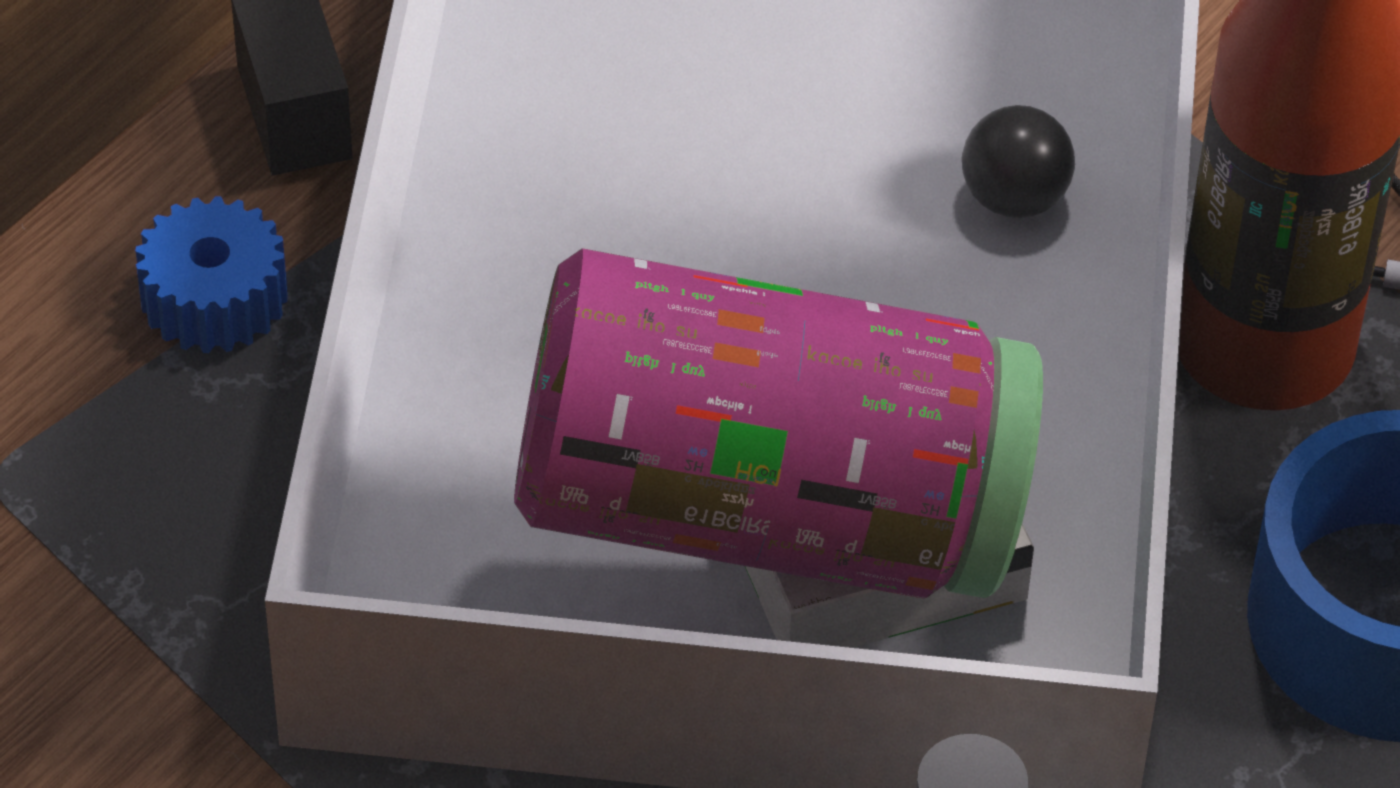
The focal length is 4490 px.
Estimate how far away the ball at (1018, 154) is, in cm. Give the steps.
Physical size: about 3.7 cm
Endpoints: (1018, 105), (1018, 217)
Apparent size = 217 - 105 = 112 px
Depth = focal length * physical size / apparent size = 4490 * 3.7 / 112 = 148.3 cm
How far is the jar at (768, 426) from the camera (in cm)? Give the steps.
Physical size: about 14.8 cm
Endpoints: (531, 383), (1032, 474)
Apparent size = sqrt((1032 - 531)^2 + (474 - 383)^2) = 509 px
Depth = focal length * physical size / apparent size = 4490 * 14.8 / 509 = 130.6 cm
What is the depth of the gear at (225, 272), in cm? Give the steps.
Physical size: about 4.7 cm
Endpoints: (138, 280), (284, 268)
Apparent size = sqrt((284 - 138)^2 + (280 - 268)^2) = 146 px
Depth = focal length * physical size / apparent size = 4490 * 4.7 / 146 = 144.5 cm
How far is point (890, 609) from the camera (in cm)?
137.9
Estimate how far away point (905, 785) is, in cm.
134.5
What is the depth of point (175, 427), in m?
1.44
